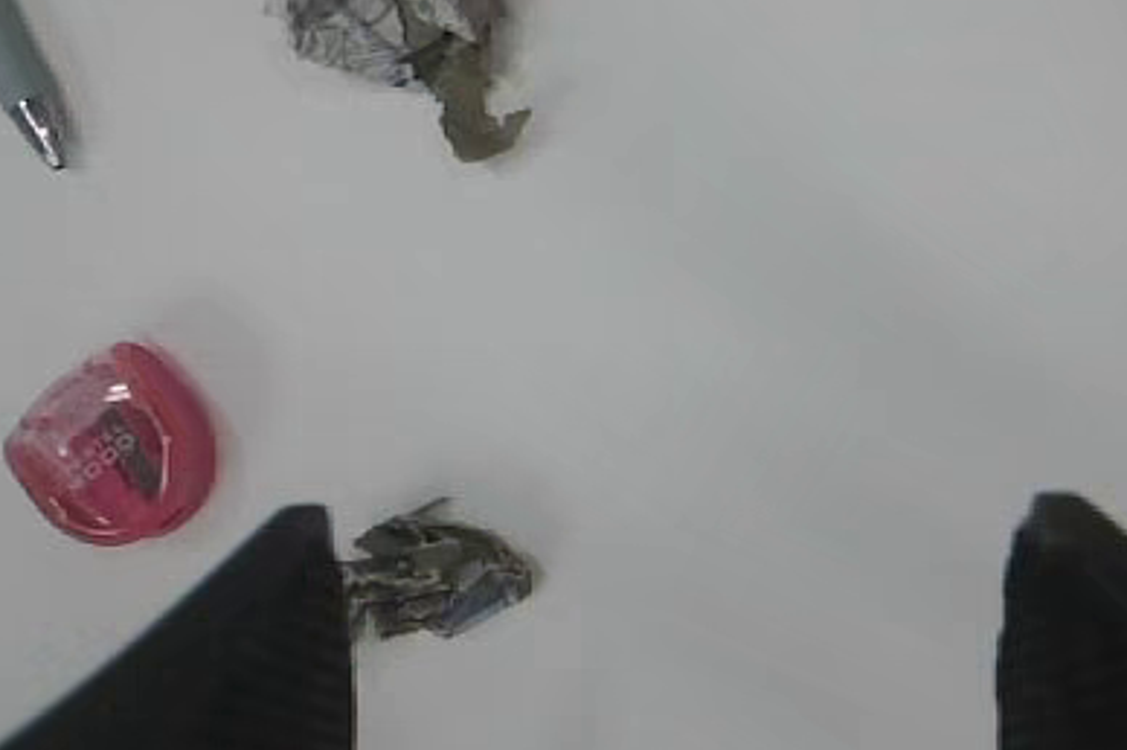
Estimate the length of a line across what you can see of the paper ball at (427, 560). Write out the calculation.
Real span ≈ 2.7 cm
Endpoints: (409, 516), (457, 632)
Apparent span = √((457 − 409)² + (632 − 516)²) = 126 px
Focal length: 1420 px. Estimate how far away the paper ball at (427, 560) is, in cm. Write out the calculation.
Distance from the camera = focal length × real span ÷ apparent span = 1420 × 2.7 ÷ 126 = 30.4 cm
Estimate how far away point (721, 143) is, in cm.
31.8
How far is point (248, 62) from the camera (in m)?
0.331
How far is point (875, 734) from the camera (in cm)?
30.4
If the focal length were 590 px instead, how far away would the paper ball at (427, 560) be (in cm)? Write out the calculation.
Distance from the camera = focal length × real span ÷ apparent span = 590 × 2.7 ÷ 126 = 12.6 cm
